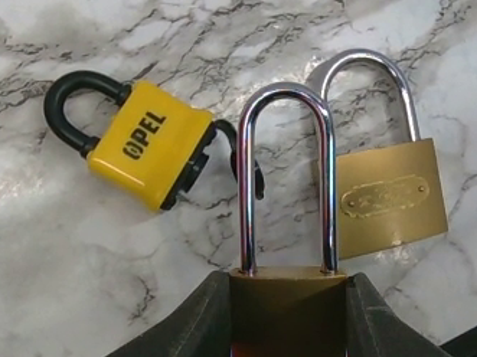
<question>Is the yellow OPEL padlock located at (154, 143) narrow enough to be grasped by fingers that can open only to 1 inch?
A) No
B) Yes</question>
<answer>A) No</answer>
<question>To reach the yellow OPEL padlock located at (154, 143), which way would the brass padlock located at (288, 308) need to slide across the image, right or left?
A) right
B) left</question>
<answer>B) left</answer>
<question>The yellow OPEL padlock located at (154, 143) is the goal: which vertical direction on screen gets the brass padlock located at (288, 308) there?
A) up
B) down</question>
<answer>A) up</answer>
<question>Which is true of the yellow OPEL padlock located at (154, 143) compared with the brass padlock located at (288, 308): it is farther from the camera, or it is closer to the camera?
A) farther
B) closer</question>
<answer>A) farther</answer>
